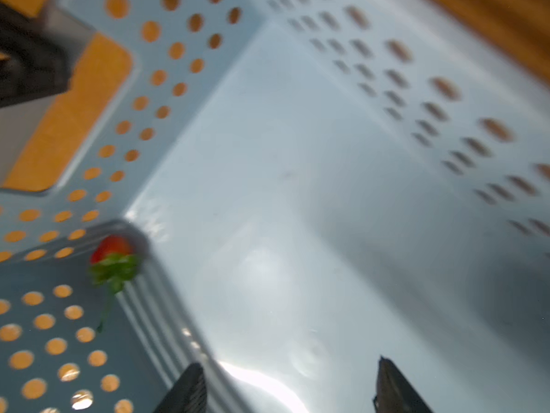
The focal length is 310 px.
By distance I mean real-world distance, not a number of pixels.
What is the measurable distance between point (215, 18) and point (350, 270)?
0.454 feet

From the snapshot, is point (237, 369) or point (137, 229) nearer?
point (237, 369)

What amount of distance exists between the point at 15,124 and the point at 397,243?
175mm

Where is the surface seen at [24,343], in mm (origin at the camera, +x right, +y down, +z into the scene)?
(-128, 65, 160)

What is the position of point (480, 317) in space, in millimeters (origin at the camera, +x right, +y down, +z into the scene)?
(90, 45, 136)

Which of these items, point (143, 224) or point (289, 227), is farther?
point (143, 224)

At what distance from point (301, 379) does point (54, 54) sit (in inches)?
6.68

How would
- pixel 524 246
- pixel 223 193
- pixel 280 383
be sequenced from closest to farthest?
1. pixel 524 246
2. pixel 280 383
3. pixel 223 193

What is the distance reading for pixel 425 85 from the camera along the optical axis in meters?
0.095

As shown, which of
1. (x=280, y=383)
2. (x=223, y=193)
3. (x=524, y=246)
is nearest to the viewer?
(x=524, y=246)

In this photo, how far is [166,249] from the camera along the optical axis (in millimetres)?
195

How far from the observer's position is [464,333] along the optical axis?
13.7 centimetres

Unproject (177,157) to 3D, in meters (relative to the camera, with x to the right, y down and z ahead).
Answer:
(-0.062, -0.029, 0.197)

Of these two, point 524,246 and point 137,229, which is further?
point 137,229

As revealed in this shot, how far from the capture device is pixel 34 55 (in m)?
0.107

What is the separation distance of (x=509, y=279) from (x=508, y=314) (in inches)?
0.55

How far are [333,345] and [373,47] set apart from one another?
0.127m

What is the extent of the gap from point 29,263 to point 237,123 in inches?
5.59

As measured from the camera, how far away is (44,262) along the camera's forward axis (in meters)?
0.186

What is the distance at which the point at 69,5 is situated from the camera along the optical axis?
0.113m

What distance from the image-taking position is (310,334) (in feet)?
0.527

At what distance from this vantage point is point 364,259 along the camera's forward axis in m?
0.155

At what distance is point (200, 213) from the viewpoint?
0.618 ft
